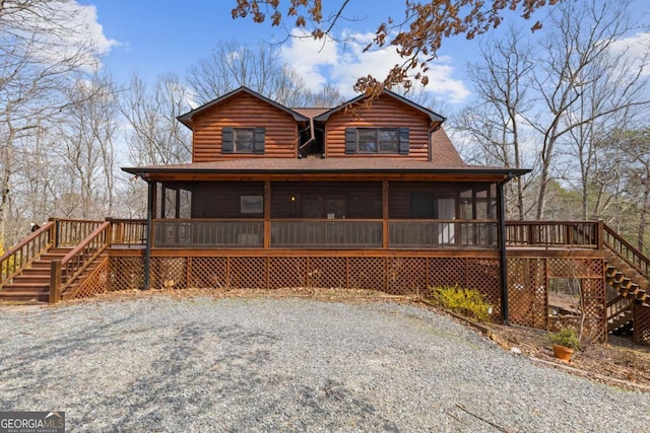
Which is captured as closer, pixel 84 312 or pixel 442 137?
pixel 84 312

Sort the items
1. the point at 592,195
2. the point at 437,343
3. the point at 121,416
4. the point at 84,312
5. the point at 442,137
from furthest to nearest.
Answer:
the point at 592,195 > the point at 442,137 > the point at 84,312 > the point at 437,343 > the point at 121,416

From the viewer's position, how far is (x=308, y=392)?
3.86 metres

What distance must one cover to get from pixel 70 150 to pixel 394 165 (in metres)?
26.7

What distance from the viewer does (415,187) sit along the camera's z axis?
13086 millimetres

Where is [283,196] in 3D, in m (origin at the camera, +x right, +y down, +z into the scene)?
(-1.62, -0.80, 13.20)

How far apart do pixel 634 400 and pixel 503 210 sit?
6.14 m

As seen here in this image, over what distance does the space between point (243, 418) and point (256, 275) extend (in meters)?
7.01

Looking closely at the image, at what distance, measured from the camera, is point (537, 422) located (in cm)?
347

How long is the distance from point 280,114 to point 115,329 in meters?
9.45

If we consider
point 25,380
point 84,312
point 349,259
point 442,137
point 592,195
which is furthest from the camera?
point 592,195

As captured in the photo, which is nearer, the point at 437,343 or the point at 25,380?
the point at 25,380

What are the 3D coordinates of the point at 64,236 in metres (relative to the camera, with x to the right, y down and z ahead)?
(-8.36, 0.65, 10.75)

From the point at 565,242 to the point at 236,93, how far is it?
40.5 ft

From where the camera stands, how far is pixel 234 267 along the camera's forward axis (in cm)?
1022

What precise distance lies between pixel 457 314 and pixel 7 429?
7.93 metres

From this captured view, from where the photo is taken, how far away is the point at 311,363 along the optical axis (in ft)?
15.5

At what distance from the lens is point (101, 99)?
26.6 meters

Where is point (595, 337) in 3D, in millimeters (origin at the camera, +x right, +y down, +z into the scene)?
(7527, 3361, 9320)

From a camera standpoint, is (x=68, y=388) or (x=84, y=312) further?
(x=84, y=312)

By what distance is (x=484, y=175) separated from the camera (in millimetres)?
10117

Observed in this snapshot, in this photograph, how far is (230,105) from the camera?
42.9 ft

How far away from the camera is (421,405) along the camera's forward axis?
145 inches
